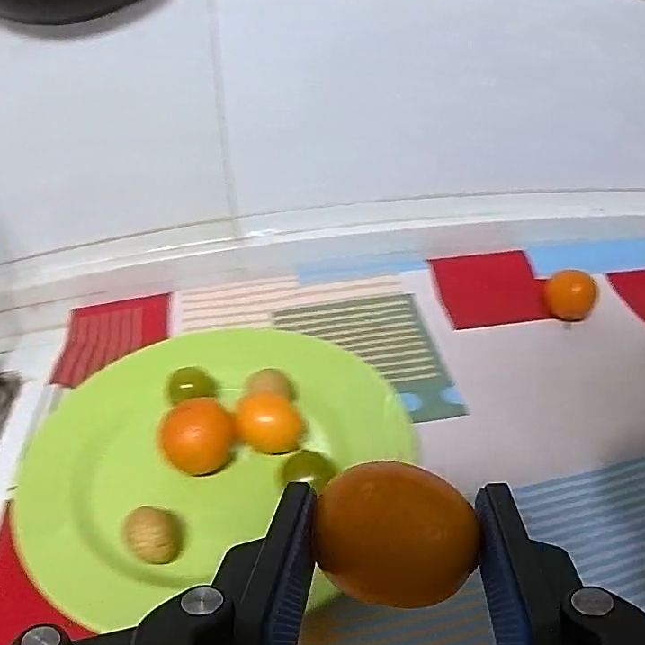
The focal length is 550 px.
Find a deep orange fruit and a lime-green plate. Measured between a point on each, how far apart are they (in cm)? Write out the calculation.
Deep orange fruit: at (269, 422), depth: about 28.0 cm
Lime-green plate: at (94, 462), depth: about 28.1 cm
Gap in the image plane: about 11.1 cm
Depth gap = 28.1 - 28.0 = 0.1 cm
Total distance = sqrt(gap in the image plane^2 + depth gap^2) = sqrt(11.1^2 + 0.1^2) = 11.1 cm
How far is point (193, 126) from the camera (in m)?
0.367
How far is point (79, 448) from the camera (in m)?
0.282
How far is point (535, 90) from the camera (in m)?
0.408
